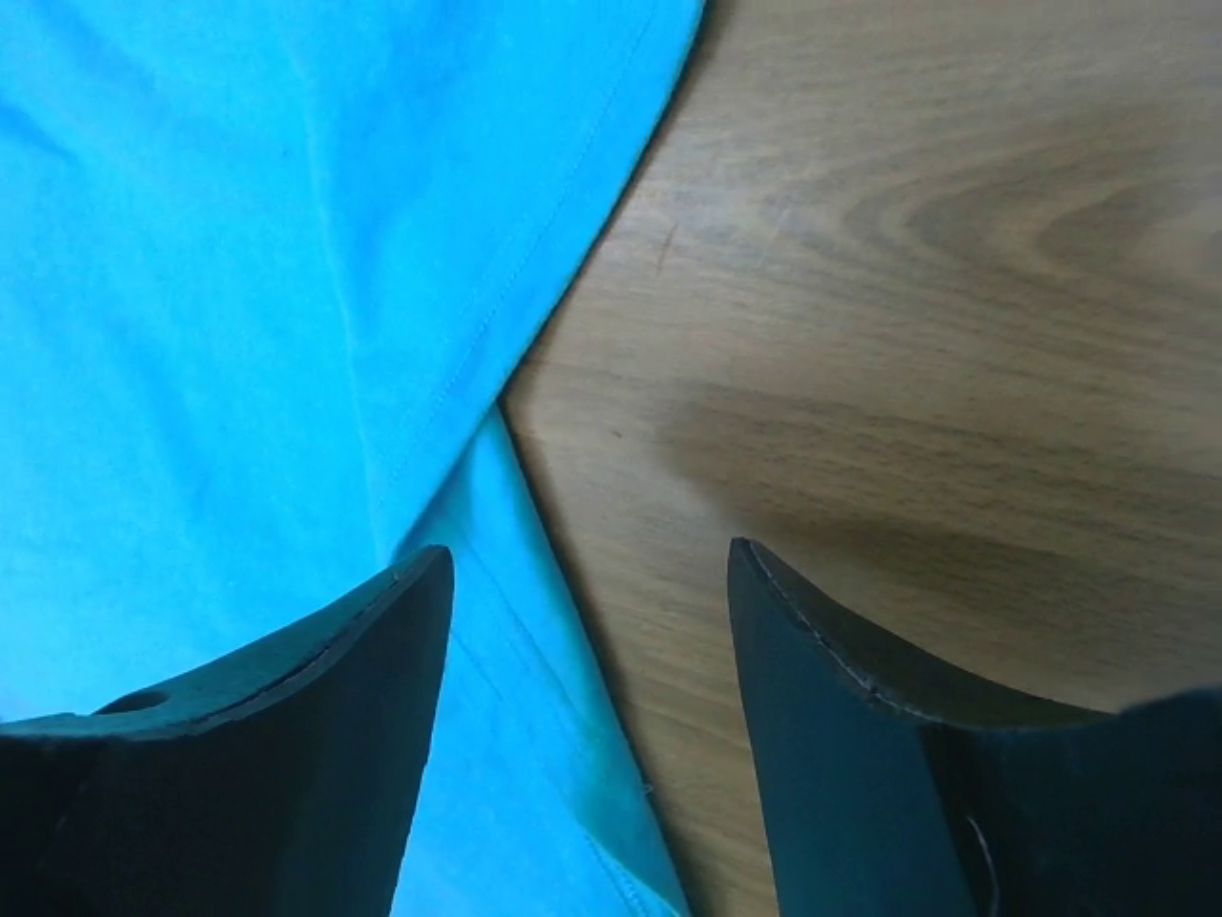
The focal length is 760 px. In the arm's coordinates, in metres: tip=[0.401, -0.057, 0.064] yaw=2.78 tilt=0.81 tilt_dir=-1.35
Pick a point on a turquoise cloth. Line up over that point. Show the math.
Turquoise cloth: pixel (294, 224)
Where the gripper would land: (667, 516)
Error right in the image ≈ -0.116 m
Error up in the image ≈ 0.073 m
Image right, in the arm's axes = (cos(yaw), sin(yaw)) = (cos(2.78), sin(2.78)) = (-0.935, 0.354)
Image up, in the arm's axes = (-sin(yaw), cos(yaw)) = (-0.354, -0.935)
Move = error right × image right + error up × image up = -0.116 × (-0.935, 0.354) + 0.073 × (-0.354, -0.935) = (0.083, -0.109) m
New position = tip + move = (0.401, -0.057) + (0.083, -0.109) = (0.484, -0.166) m
Length of the move = √(0.083² + (-0.109)²) = 0.137 m
Lined up to begin with (within 0.02 m)? 0.137 ≥ 0.02, so no
